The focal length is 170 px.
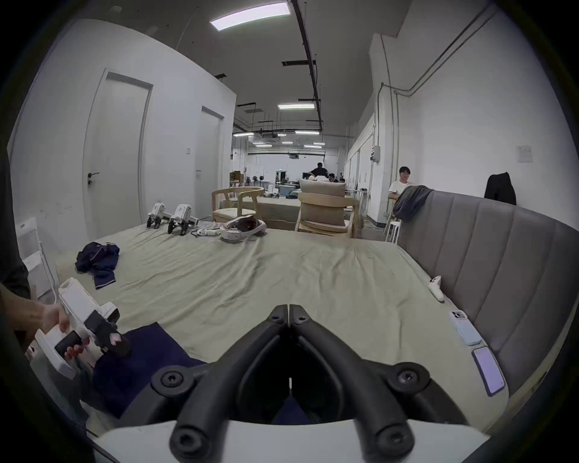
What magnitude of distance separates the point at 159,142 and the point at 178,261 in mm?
2322

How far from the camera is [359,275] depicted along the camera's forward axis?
0.613 metres

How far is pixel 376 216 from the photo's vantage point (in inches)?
138.35

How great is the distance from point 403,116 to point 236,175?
6.191 meters

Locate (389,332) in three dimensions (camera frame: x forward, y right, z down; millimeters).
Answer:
(330, 248, 250)

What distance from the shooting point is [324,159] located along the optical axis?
7250mm

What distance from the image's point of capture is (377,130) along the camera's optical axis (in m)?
3.360

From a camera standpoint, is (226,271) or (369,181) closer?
(226,271)

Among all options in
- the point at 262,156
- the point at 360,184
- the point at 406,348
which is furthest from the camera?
the point at 262,156

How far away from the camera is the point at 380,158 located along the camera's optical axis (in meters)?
3.294

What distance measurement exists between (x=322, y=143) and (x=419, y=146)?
5.162m

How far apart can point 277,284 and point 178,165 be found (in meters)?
2.781

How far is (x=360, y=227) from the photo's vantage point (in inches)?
80.50

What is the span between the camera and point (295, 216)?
217.7cm

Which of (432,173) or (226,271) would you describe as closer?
(226,271)

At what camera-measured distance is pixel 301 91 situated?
19.862 feet

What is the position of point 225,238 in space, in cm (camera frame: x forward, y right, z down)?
(87.4, -34.1, 3.2)

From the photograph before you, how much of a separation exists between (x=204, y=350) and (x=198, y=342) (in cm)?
2.4

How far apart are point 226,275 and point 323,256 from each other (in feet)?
1.411

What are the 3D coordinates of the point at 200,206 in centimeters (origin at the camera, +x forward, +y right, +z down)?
(310.0, -176.5, -50.3)

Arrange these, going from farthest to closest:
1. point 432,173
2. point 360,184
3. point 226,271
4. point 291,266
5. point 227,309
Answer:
point 360,184
point 432,173
point 291,266
point 226,271
point 227,309

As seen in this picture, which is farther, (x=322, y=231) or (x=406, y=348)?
(x=322, y=231)

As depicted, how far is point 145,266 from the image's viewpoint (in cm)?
52.3
